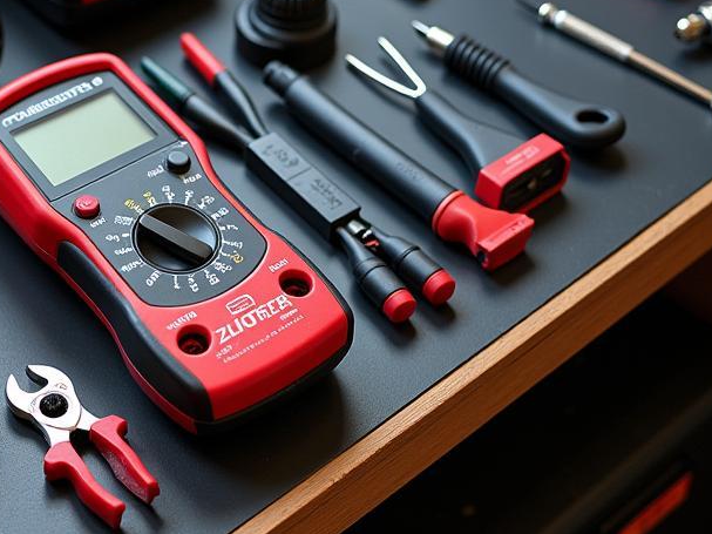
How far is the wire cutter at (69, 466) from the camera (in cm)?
80.7
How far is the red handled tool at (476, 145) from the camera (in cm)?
95.0
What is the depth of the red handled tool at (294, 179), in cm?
93.2
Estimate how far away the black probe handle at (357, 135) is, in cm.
96.8
